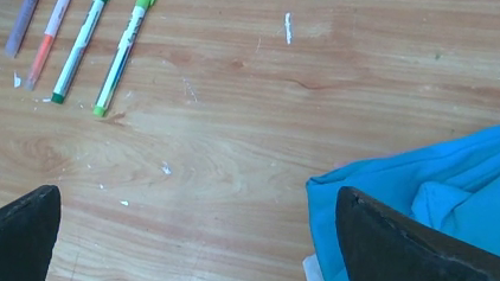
Input: What left-right shift would put the TCP in line with the teal cloth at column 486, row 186, in m? Just the number. Positive means right.
Output: +0.163
Input: From the wrist camera view, how far is the orange pen at column 52, row 29 from the fingertips, in m? Just the number.
Output: 0.324
Input: How much farther forward along the gripper's pointing direction is the teal cloth than the fingertips, in m? Just the number.
Output: 0.059
